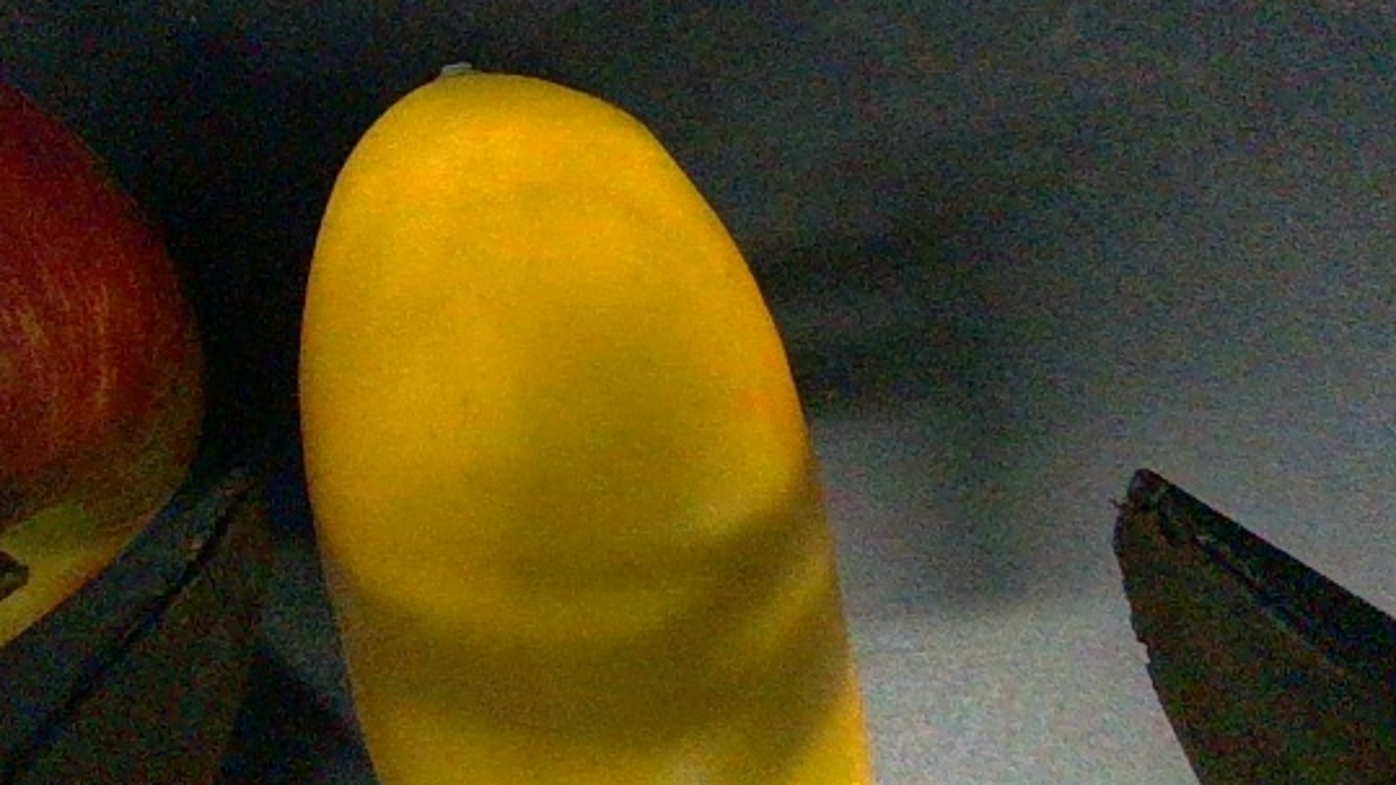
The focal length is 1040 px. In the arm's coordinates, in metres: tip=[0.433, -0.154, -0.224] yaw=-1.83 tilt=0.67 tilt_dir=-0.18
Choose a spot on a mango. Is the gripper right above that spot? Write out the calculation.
Mango: at (534, 384)
Spot straight below the gripper: (665, 497)
Error right in the picture ≈ -0.012 m
Error up in the picture ≈ 0.011 m
Picture right, in the arm's axes = (cos(yaw), sin(yaw)) = (cos(-1.83), sin(-1.83)) = (-0.256, -0.967)
Picture up, in the arm's axes = (-sin(yaw), cos(yaw)) = (0.967, -0.256)
Move = error right × picture right + error up × picture up = -0.012 × (-0.256, -0.967) + 0.011 × (0.967, -0.256) = (0.014, 0.009) m
Target = tip + move = (0.433, -0.154) + (0.014, 0.009) = (0.447, -0.145) m
Distance to move = √(0.014² + 0.009²) = 0.017 m
Lined up (within 0.02 m)? 0.017 < 0.02, so yes
